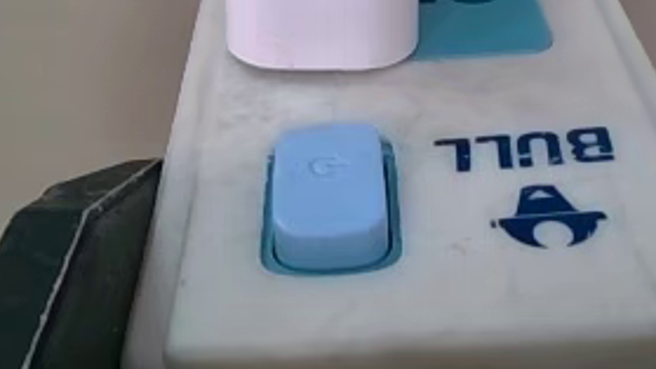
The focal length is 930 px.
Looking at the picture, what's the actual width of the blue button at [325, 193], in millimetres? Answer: Edge to edge, the blue button at [325, 193] spans 10 millimetres.
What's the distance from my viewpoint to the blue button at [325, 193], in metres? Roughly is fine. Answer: The camera sees the blue button at [325, 193] at a depth of 0.08 metres.
